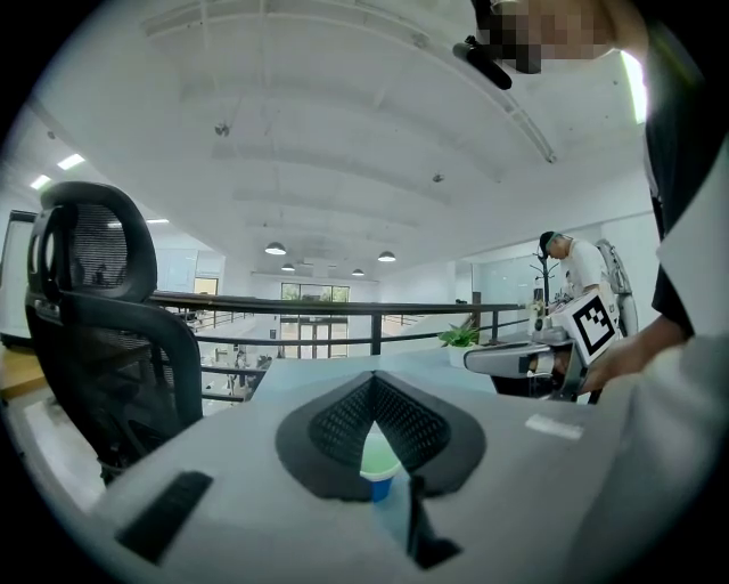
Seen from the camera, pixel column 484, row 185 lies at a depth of 300 centimeters.
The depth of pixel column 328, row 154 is 260 centimeters.
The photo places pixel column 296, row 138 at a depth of 218 centimeters.
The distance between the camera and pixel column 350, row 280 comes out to 650 centimeters.
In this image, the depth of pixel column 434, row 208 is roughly 412 centimeters.
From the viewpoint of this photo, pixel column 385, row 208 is 428 centimeters away.
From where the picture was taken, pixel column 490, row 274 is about 459 centimeters away.
